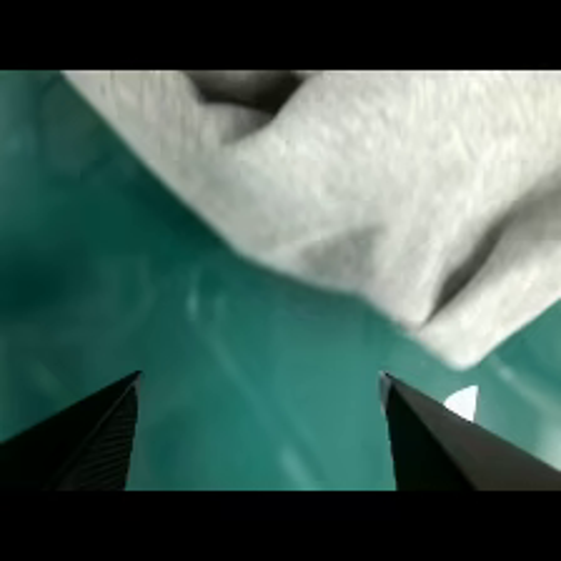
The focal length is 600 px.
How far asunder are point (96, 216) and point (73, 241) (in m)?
0.011

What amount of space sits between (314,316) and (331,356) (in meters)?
0.021

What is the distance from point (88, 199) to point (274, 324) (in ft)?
0.278

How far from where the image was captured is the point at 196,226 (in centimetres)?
20.8

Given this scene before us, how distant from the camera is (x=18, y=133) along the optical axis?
17.7cm

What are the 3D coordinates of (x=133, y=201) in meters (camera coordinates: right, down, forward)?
(-0.042, -0.029, 0.197)

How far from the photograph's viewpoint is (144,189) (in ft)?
0.645

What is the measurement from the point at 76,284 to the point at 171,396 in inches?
2.30

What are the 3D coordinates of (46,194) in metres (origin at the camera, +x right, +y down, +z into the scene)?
(-0.067, -0.030, 0.186)

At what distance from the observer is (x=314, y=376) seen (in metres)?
0.249

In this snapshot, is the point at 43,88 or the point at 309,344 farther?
the point at 309,344

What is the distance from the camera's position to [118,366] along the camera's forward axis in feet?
0.713

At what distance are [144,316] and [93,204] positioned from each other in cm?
4.4

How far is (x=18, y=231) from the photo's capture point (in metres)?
0.188

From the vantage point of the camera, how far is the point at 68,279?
0.199 metres

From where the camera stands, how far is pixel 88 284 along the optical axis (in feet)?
0.664

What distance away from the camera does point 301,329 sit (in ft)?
0.785

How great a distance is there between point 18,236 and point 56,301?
2.5 cm

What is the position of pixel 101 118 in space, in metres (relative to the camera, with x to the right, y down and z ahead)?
(-0.049, -0.053, 0.184)
